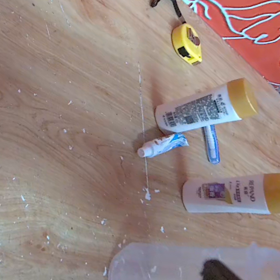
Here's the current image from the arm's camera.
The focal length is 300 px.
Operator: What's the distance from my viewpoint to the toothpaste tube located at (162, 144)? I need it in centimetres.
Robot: 41.0 centimetres.
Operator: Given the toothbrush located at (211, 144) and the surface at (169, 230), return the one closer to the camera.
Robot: The surface at (169, 230).
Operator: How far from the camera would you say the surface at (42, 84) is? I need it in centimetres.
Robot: 29.3 centimetres.
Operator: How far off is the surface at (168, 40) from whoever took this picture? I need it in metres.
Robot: 0.520 metres.
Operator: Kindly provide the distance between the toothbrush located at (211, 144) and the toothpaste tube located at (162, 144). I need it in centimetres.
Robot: 15.2 centimetres.
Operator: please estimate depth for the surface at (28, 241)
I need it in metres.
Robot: 0.253 metres.
